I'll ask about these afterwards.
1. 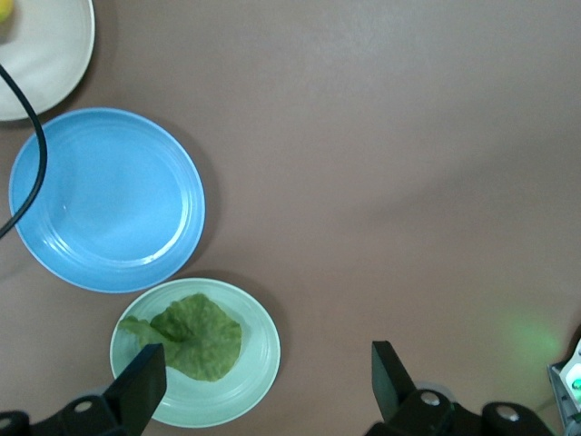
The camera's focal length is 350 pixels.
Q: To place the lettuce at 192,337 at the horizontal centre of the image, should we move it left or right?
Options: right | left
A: right
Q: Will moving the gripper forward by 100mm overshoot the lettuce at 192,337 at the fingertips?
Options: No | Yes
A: No
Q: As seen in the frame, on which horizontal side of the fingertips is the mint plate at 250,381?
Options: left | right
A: left
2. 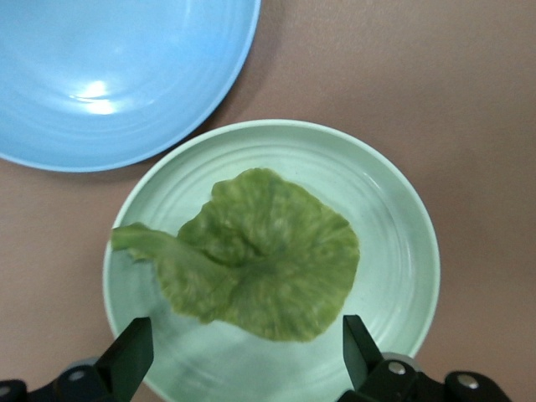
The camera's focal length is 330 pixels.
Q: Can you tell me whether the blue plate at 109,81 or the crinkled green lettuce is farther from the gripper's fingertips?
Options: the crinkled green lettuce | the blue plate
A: the blue plate
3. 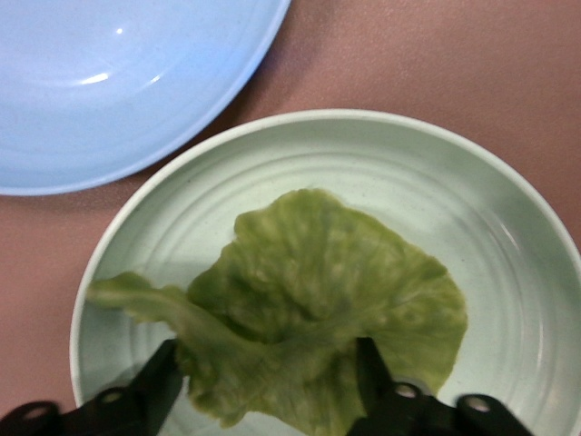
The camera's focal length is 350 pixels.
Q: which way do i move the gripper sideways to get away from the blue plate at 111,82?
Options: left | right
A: right
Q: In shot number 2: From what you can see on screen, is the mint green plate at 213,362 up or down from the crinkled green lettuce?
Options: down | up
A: down
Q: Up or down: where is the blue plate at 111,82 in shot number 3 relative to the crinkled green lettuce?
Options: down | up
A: up
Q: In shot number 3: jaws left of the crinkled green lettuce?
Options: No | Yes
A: Yes
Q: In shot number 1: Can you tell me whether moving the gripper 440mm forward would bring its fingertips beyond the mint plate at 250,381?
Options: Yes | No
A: Yes
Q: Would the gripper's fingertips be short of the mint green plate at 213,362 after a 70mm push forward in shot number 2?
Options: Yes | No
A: No
